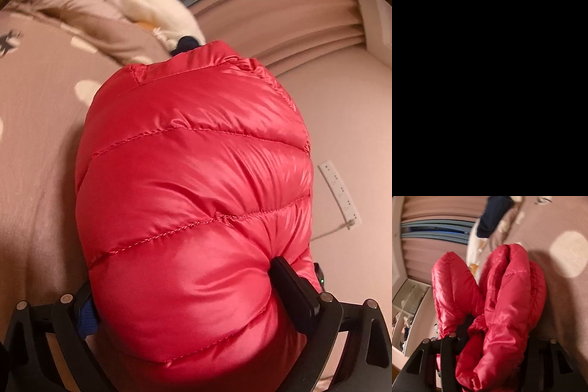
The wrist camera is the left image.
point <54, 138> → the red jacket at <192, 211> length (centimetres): 16.6
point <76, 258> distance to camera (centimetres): 11.5
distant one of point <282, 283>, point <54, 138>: point <54, 138>
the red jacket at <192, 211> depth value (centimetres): 6.8
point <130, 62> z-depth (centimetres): 31.0
